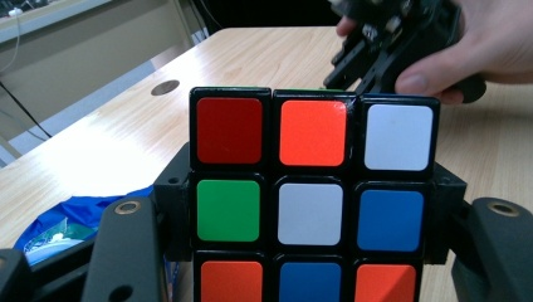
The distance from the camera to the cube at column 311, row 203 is 7 cm.
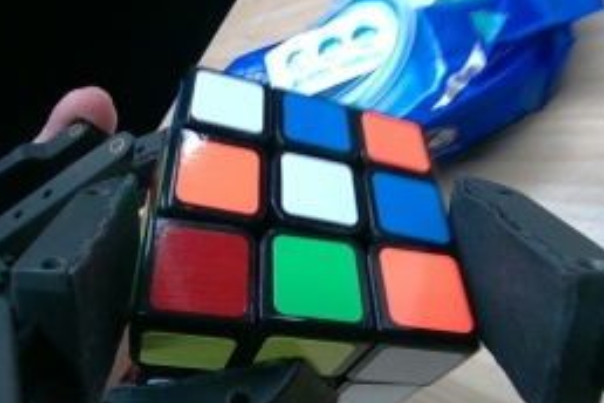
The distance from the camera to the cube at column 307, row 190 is 10 cm.
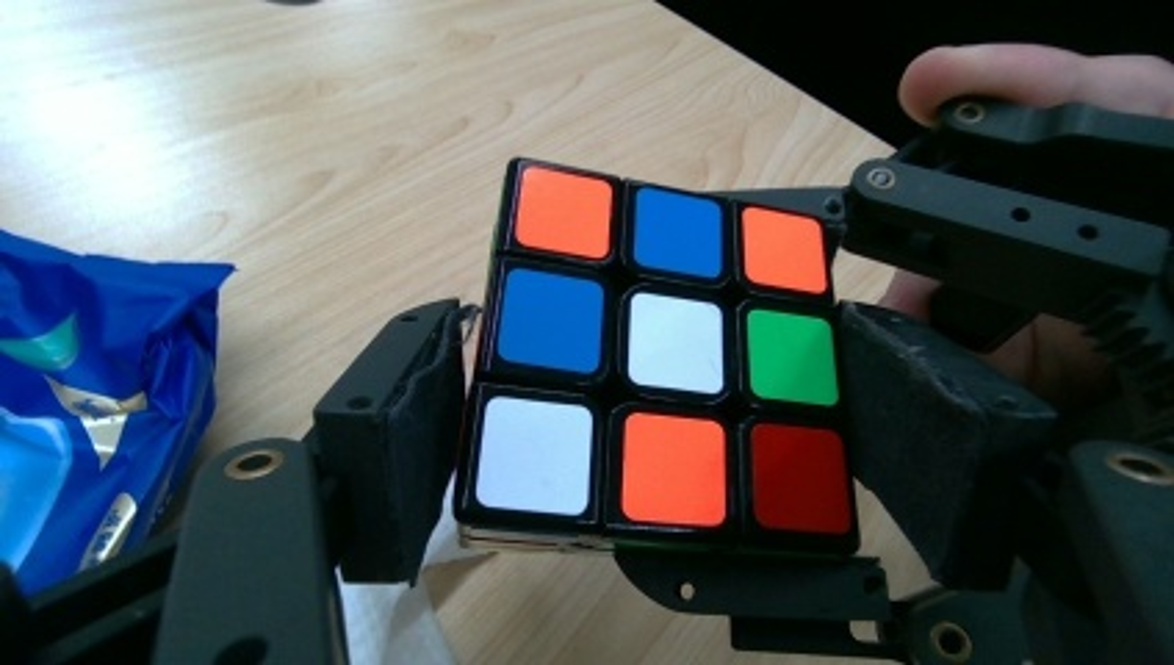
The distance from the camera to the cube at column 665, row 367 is 9 cm.
